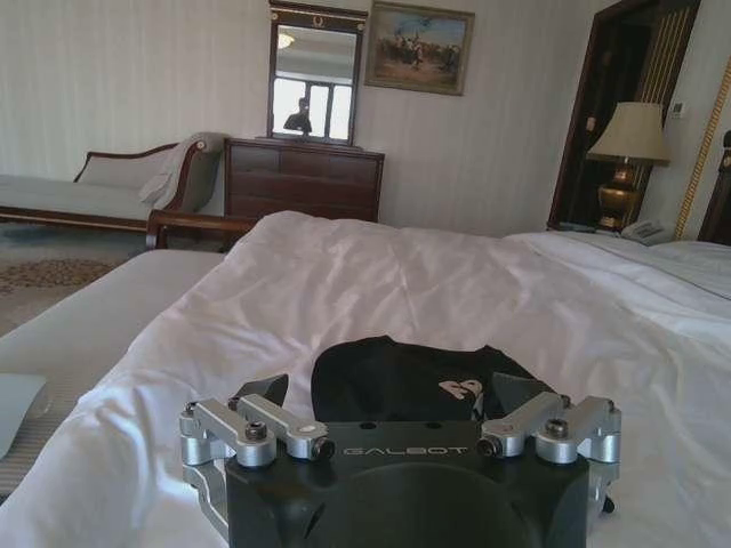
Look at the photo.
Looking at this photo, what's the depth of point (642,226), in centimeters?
Approximately 237.6 cm.
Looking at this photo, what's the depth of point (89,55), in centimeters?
Approximately 340.8 cm.
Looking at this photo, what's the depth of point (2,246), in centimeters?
Approximately 303.3 cm.
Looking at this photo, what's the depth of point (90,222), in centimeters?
Approximately 306.7 cm.
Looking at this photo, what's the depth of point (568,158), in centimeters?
Approximately 366.9 cm.
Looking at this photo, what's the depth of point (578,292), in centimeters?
Approximately 120.7 cm.
